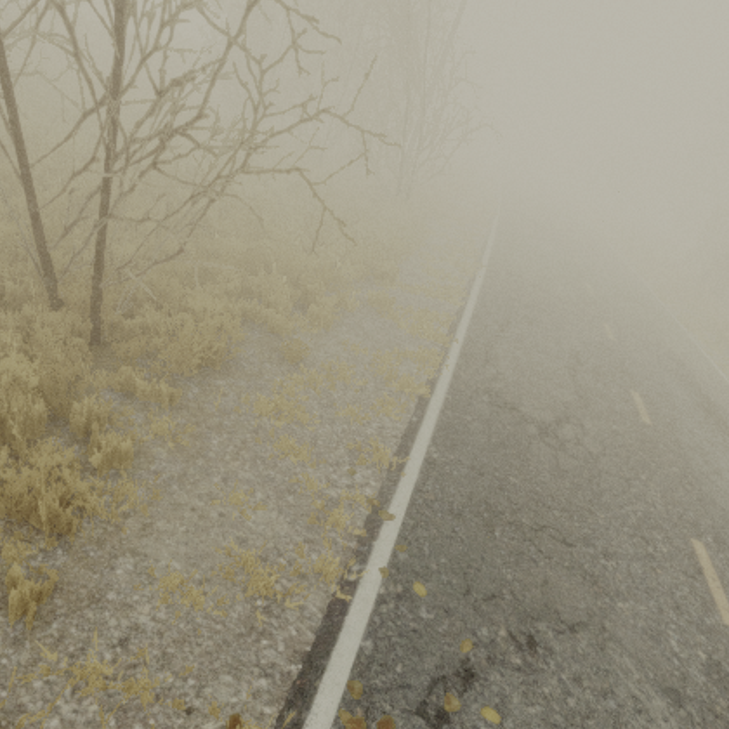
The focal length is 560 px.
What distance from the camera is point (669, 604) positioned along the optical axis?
227 inches

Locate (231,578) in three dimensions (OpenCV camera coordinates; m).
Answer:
(-1.08, 1.75, 4.25)

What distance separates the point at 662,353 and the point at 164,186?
13.2 metres

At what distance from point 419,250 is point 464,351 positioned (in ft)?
24.3

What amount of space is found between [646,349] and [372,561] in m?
12.9

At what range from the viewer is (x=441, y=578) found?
16.2 ft

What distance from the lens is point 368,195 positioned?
21.2m

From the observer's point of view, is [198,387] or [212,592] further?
[198,387]

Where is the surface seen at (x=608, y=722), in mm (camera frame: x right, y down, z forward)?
(1874, 2769, 4125)

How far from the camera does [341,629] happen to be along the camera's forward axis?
4087 millimetres

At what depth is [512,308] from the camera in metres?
14.4

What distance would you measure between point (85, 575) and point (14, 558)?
0.51 m

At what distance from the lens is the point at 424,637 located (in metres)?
4.26

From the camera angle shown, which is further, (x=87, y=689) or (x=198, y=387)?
(x=198, y=387)

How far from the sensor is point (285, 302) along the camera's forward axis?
30.6 feet

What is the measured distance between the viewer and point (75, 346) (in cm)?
642

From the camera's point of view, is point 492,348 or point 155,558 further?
point 492,348

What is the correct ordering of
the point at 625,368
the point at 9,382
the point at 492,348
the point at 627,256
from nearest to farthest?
the point at 9,382 → the point at 492,348 → the point at 625,368 → the point at 627,256

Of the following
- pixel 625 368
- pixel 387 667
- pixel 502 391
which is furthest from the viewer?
pixel 625 368

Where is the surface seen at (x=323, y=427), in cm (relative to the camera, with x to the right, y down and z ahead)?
(-52, 81, 682)

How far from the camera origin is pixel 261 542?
4.76m

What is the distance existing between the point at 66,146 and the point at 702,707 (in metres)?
14.7
